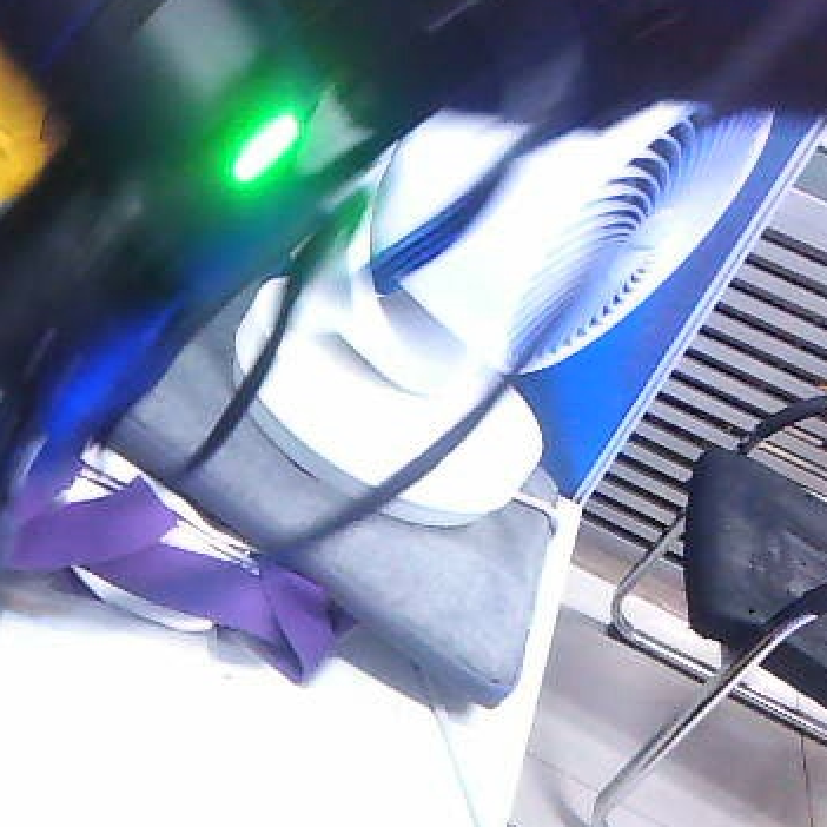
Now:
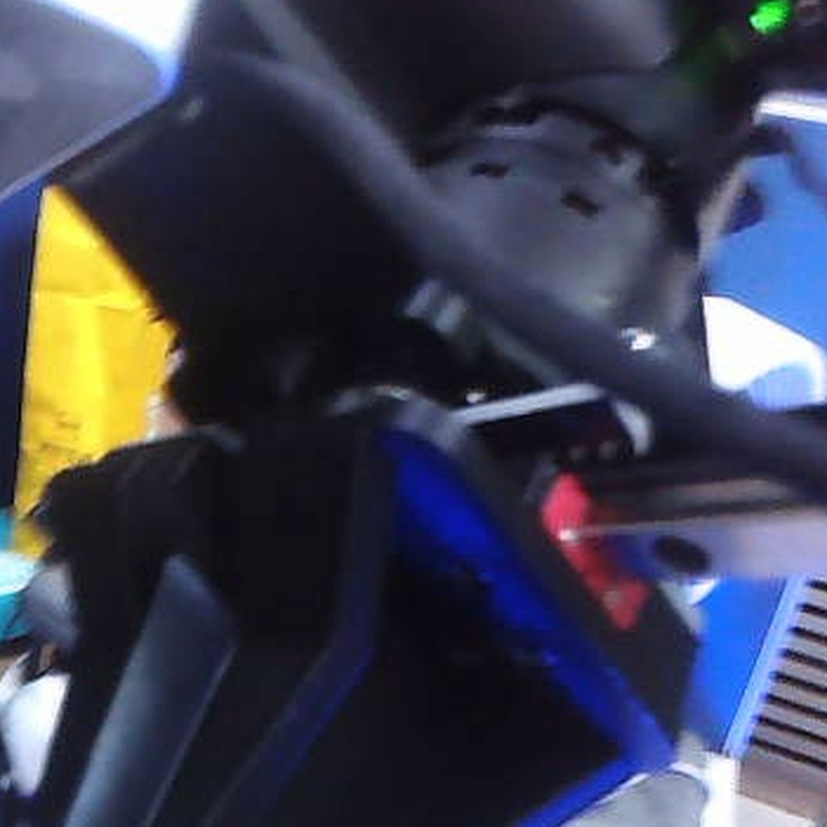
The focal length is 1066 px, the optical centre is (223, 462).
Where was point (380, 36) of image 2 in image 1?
out of view
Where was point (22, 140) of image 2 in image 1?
out of view
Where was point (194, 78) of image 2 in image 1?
out of view
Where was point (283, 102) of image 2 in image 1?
out of view
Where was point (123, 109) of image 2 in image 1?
out of view
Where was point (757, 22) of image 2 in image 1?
out of view
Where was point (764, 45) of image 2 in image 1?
out of view
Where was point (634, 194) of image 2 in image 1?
out of view
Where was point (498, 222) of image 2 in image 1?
out of view
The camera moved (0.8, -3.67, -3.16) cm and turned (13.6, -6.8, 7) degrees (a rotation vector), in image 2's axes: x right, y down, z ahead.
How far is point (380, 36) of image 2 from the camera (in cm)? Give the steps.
Match in image 1: out of view, so can't triangulate
Depth by eye ≈ 17.9 cm
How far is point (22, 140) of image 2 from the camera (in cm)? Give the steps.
Match in image 1: out of view, so can't triangulate
Depth by eye ≈ 11.6 cm
